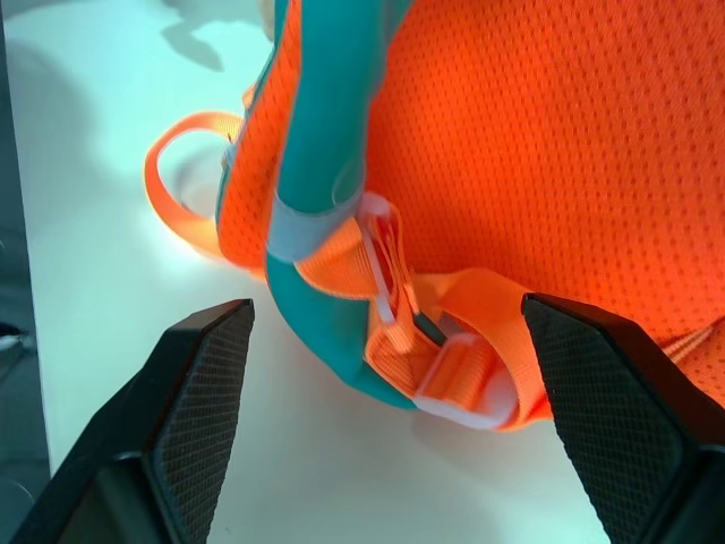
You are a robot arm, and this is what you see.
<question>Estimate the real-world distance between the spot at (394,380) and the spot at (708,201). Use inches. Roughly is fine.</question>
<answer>4 inches</answer>
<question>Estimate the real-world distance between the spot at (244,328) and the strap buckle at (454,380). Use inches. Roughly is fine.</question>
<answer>2 inches</answer>
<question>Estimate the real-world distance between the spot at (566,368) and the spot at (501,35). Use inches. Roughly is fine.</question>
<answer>4 inches</answer>
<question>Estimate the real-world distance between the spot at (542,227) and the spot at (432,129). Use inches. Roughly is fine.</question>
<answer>2 inches</answer>
